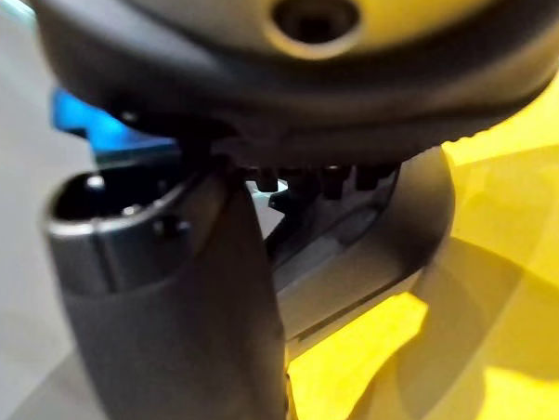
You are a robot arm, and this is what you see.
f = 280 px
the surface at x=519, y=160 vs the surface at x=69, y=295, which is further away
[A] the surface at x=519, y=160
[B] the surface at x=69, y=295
[A]
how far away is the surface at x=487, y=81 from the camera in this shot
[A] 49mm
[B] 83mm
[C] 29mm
[A]
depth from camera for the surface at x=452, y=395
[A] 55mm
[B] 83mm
[B]
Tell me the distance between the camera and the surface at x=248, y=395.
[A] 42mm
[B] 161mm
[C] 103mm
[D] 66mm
[D]
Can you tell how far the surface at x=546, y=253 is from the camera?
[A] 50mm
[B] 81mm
[B]
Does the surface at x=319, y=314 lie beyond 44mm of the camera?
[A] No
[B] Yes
[B]
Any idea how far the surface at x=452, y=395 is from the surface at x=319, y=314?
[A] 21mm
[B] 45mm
[B]
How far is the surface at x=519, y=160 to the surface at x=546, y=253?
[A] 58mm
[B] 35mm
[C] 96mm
[B]
